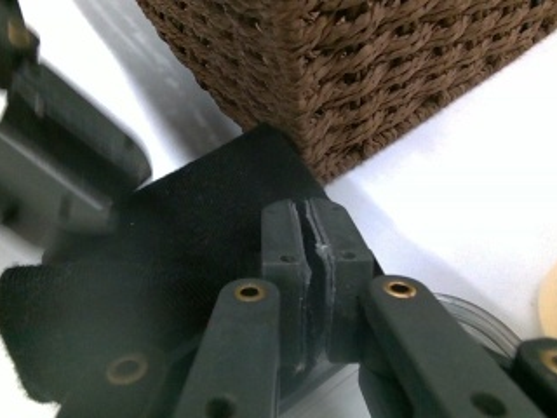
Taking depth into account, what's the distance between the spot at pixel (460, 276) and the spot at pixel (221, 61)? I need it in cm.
12.5
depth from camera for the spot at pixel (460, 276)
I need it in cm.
13.7
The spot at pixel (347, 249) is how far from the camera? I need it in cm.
7.0
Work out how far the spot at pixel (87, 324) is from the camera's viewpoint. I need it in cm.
8.0
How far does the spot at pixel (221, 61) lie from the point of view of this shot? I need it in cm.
15.8
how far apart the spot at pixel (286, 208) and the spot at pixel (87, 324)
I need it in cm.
5.1
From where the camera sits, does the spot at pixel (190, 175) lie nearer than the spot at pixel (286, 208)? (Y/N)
N
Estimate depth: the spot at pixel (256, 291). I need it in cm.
6.3
